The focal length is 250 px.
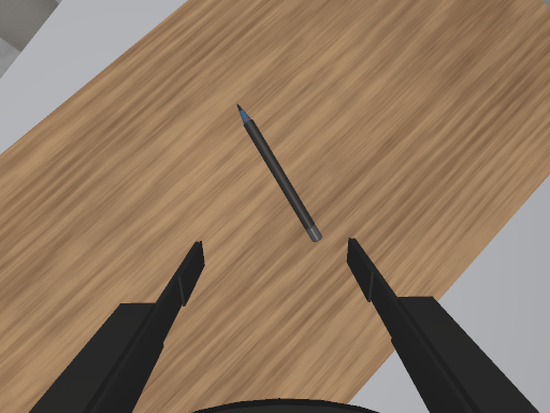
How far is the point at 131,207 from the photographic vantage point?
0.180m

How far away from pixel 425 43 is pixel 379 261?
0.186 m

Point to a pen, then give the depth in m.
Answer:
[280, 176], 0.182 m

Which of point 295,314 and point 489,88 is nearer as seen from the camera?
point 295,314

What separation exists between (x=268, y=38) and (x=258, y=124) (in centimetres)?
6.9

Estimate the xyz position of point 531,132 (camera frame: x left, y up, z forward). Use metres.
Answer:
(-0.220, 0.063, 0.213)

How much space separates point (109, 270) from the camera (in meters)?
0.176

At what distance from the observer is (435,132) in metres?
0.204

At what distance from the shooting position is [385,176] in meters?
0.199

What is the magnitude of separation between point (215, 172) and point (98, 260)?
0.103 meters

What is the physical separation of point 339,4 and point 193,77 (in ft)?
0.438

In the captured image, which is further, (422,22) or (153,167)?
(422,22)

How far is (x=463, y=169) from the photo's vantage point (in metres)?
0.205

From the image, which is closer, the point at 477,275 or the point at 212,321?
the point at 212,321

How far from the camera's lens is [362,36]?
0.202m

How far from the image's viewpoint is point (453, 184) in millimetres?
204

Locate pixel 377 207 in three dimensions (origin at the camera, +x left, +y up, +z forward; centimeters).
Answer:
(-8.2, 0.0, 19.7)

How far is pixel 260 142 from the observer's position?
182 millimetres
